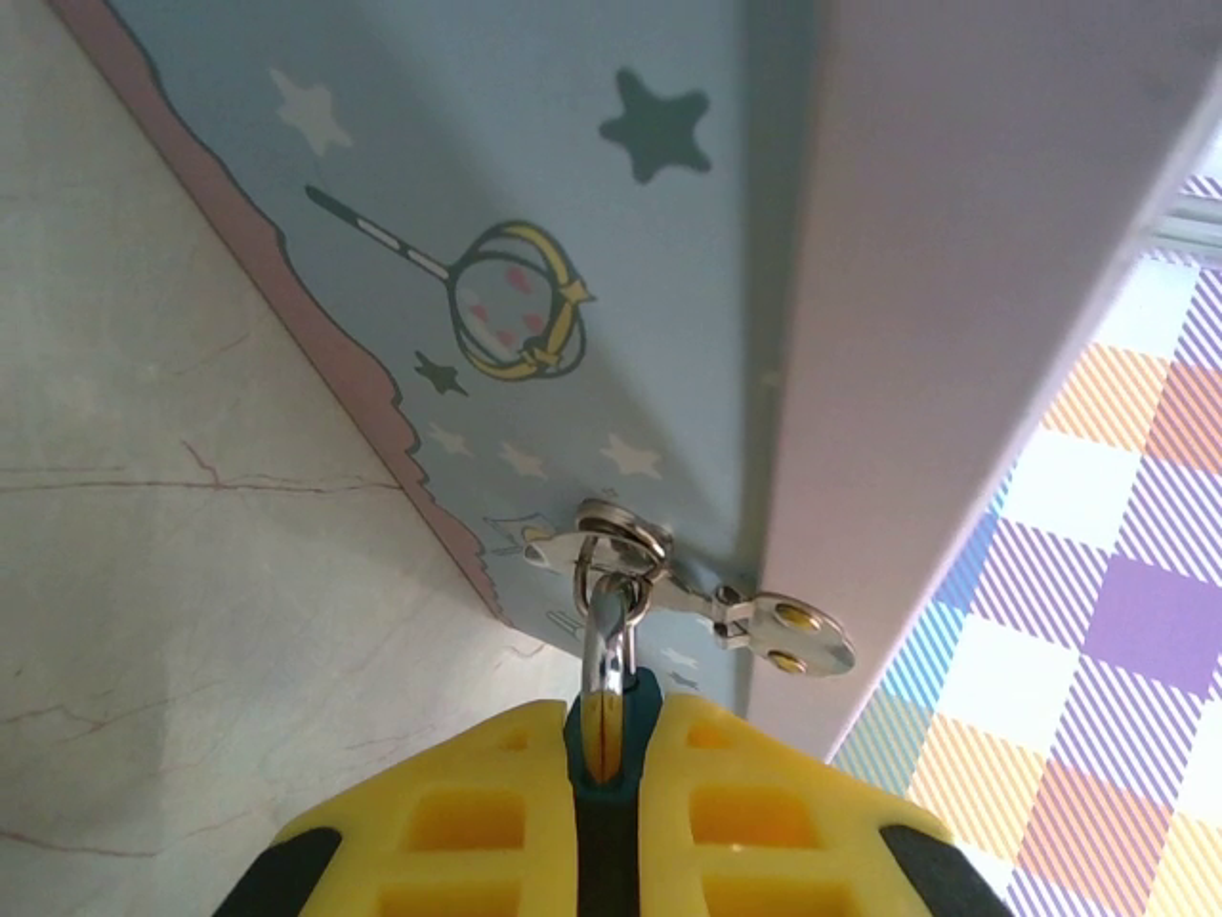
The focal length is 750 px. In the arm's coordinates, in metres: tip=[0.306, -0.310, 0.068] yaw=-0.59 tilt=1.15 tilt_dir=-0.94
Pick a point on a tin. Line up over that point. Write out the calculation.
Tin: at (575, 230)
Going straight down, the gripper lands at: (303, 609)
Error right in the image ≈ 0.009 m
Error up in the image ≈ 0.064 m
Image right, in the arm's axes = (cos(yaw), sin(yaw)) = (cos(-0.59), sin(-0.59)) = (0.831, -0.556)
Image up, in the arm's axes = (-sin(yaw), cos(yaw)) = (0.556, 0.831)
Move = error right · image right + error up · image up = 0.009 · (0.831, -0.556) + 0.064 · (0.556, 0.831) = (0.043, 0.048) m
Target = tip + move = (0.306, -0.310) + (0.043, 0.048) = (0.349, -0.262) m
Distance to move = √(0.043² + 0.048²) = 0.064 m
Lined up before the move (within 0.02 m)? 0.064 ≥ 0.02, so no
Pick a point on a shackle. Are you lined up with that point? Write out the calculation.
Shackle: at (608, 640)
Going straight down, the gripper lands at: (303, 609)
Error right in the image ≈ 0.006 m
Error up in the image ≈ 0.015 m, after correcting for the viewing angle (in raw pixels, the point is below the landing spot)
Image right, in the arm's axes = (cos(yaw), sin(yaw)) = (cos(-0.59), sin(-0.59)) = (0.831, -0.556)
Image up, in the arm's axes = (-sin(yaw), cos(yaw)) = (0.556, 0.831)
Move = error right · image right + error up · image up = 0.006 · (0.831, -0.556) + 0.015 · (0.556, 0.831) = (0.013, 0.009) m
Target = tip + move = (0.306, -0.310) + (0.013, 0.009) = (0.319, -0.301) m
Distance to move = √(0.013² + 0.009²) = 0.016 m
Lined up (within 0.02 m)? 0.016 < 0.02, so yes
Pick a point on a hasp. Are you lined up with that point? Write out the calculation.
Hasp: at (625, 537)
Going straight down, the gripper lands at: (303, 609)
Error right in the image ≈ 0.015 m
Error up in the image ≈ 0.023 m
Image right, in the arm's axes = (cos(yaw), sin(yaw)) = (cos(-0.59), sin(-0.59)) = (0.831, -0.556)
Image up, in the arm's axes = (-sin(yaw), cos(yaw)) = (0.556, 0.831)
Move = error right · image right + error up · image up = 0.015 · (0.831, -0.556) + 0.023 · (0.556, 0.831) = (0.025, 0.011) m
Target = tip + move = (0.306, -0.310) + (0.025, 0.011) = (0.331, -0.299) m
Distance to move = √(0.025² + 0.011²) = 0.027 m
Lined up (within 0.02 m)? 0.027 ≥ 0.02, so no
